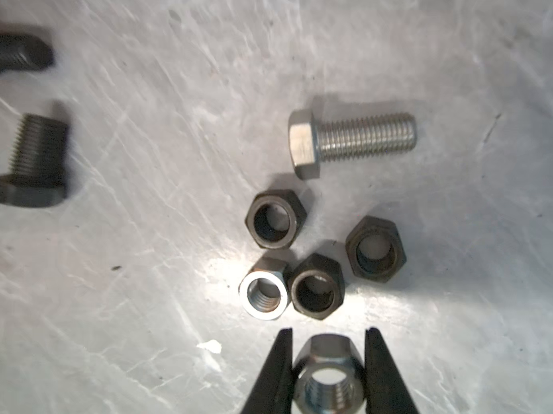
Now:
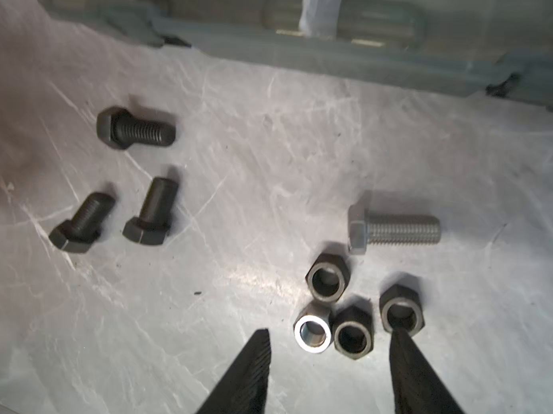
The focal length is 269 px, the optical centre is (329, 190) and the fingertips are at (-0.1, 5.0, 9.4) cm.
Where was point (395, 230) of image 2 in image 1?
[356, 138]
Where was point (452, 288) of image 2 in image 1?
[437, 210]
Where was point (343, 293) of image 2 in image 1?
[297, 236]
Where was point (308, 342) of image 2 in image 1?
[260, 307]
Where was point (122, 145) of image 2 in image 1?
out of view
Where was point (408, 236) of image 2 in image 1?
[374, 144]
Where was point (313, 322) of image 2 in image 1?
[263, 279]
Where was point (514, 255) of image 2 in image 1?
[513, 155]
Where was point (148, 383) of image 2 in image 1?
[71, 393]
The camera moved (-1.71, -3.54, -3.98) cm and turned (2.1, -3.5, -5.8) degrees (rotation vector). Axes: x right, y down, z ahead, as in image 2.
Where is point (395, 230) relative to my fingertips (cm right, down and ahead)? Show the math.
In image 1: (356, 138)
Lens distortion: small
With the camera's turn undone = (356, 138) rotated by (-2.1, 3.5, 5.8) degrees = (377, 152)
Disparity in y = 152 − 230 = -78 px
Pixels from centre = 152 − 190 = -38 px
Depth = (focal length × move down − pixels from centre × move ahead) / disparity = (269 × (-3.54) − (-38) × (-3.98)) / (-78) = (-952.26 − 151.24) / (-78) = -1103.5 / (-78) = 14.1 cm
Right of the camera = (x − centre x) × depth / focal length = (395 − 329) × 14.1 / 269 = 3.5 cm
Down from the camera = (y − centre y) × depth / focal length = (230 − 190) × 14.1 / 269 = 2.1 cm
Offset = (right, down, depth) − fingertips = (3.5, 2.1, 14.1) − (-0.1, 5.0, 9.4) = (3.6, -2.9, 4.7) cm
Between the fingers? no
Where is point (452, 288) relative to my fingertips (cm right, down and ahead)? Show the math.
In image 1: (437, 210)
Lens distortion: small, but non-square pixels can throw off triangulation
Depth ≈ 15.7 cm
Right of the camera ≈ 7.2 cm
Down from the camera ≈ 5.4 cm
Offset = (right, down, depth) − fingertips = (7.2, 5.4, 15.7) − (-0.1, 5.0, 9.4) = (7.3, 0.4, 6.3) cm
Between the fingers? no
